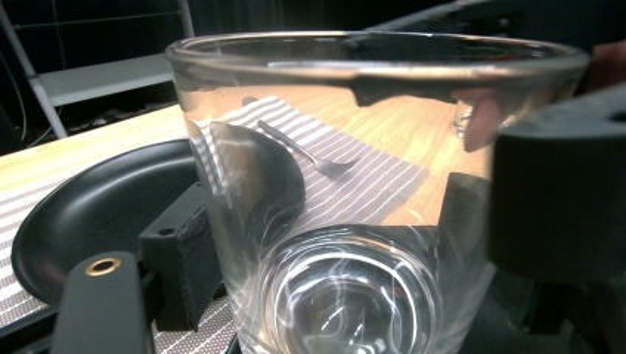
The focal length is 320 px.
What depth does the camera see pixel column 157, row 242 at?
0.07 m
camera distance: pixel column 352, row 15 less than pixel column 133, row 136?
no
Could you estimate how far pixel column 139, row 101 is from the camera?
1.95 m
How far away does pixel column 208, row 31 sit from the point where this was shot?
2.03 m
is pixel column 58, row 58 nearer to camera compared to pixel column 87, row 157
no
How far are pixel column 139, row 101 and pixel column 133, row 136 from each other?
1.80 m
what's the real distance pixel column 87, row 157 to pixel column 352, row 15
1.32 m
